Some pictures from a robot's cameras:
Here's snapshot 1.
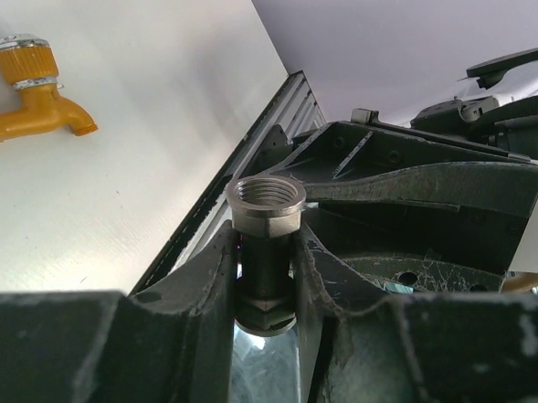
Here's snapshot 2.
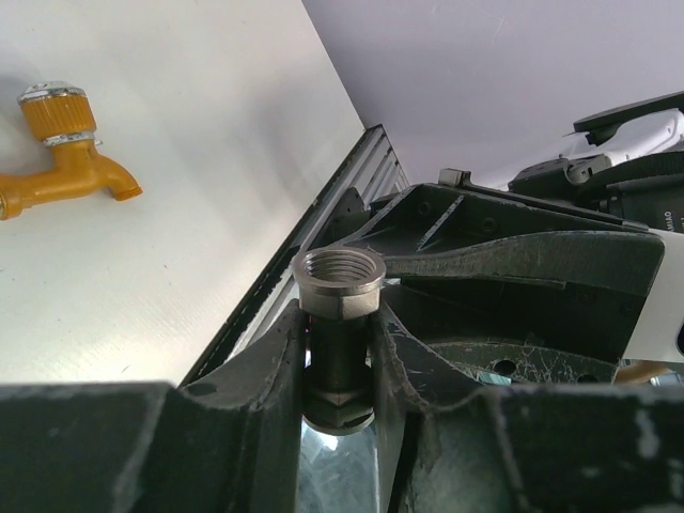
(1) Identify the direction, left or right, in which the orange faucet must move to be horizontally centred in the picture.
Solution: right
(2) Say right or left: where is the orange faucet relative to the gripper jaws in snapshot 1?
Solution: left
